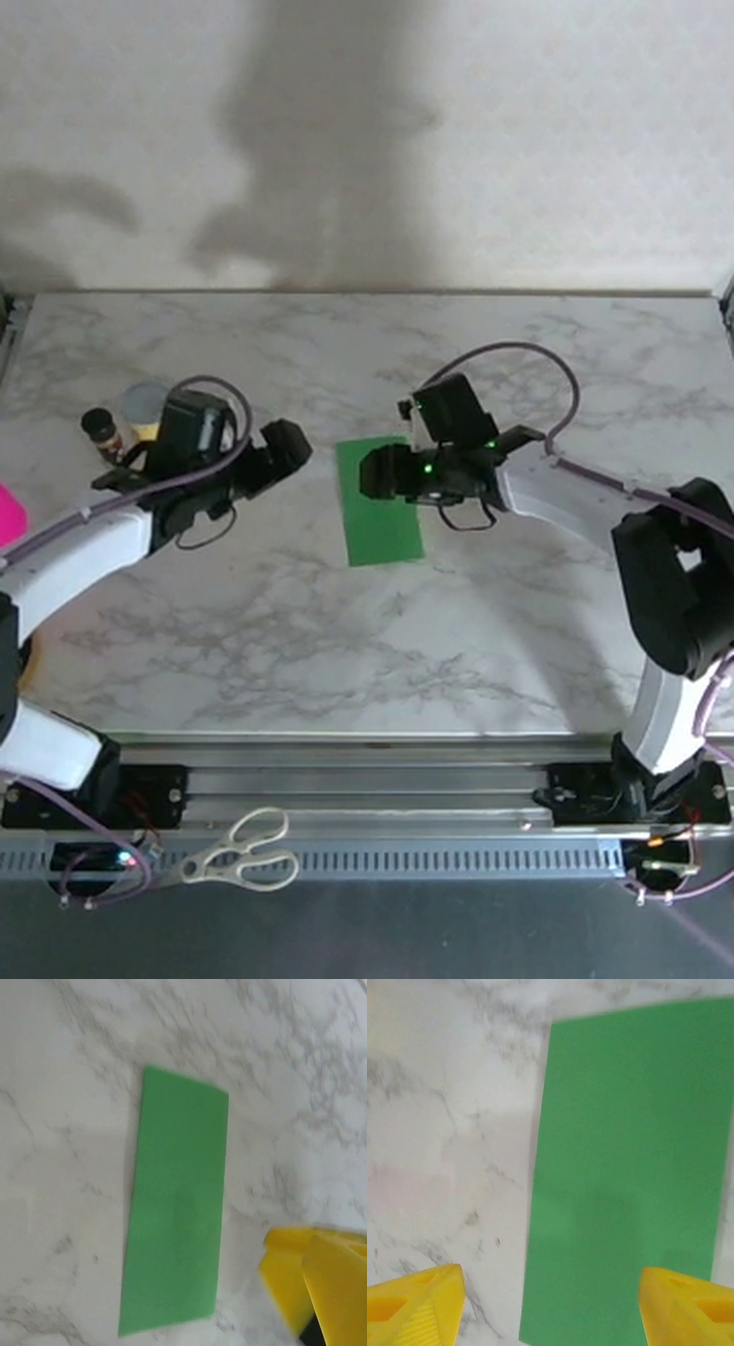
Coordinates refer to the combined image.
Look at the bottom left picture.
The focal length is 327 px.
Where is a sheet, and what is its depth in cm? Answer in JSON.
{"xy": [176, 1200], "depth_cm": 26.0}
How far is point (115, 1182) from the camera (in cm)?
22.5
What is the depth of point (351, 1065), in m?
0.483
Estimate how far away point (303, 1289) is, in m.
0.155
